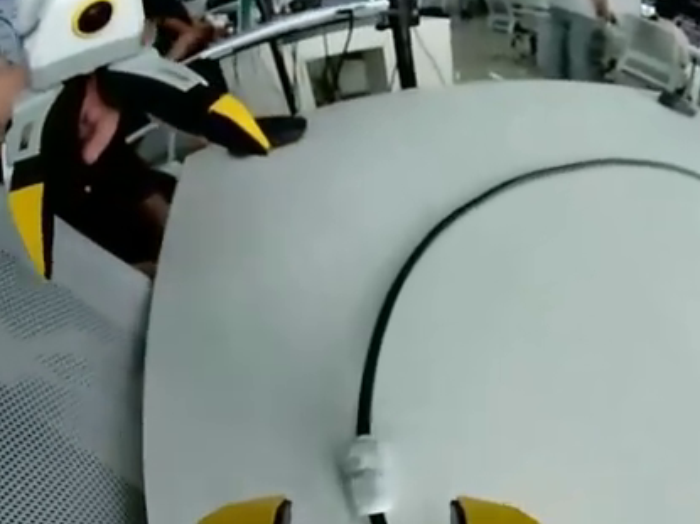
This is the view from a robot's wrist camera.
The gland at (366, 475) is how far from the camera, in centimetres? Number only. 12.1
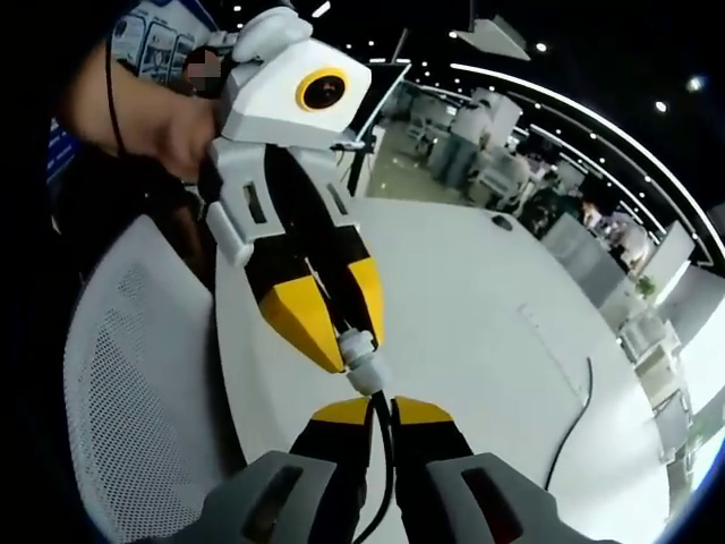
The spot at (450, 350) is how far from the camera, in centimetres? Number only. 35.0
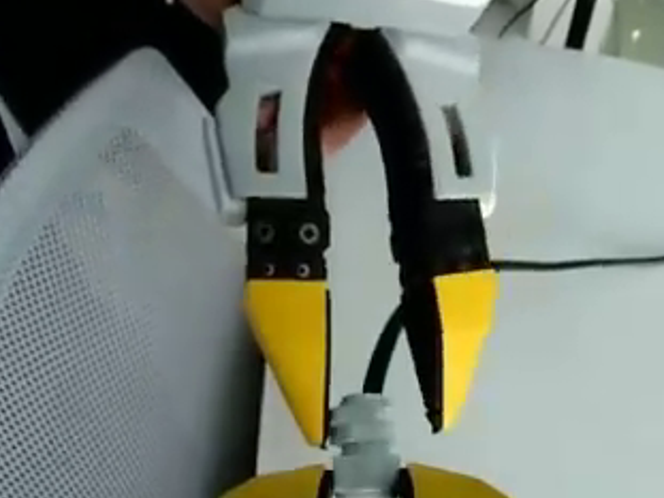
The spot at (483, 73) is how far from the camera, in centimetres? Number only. 44.4
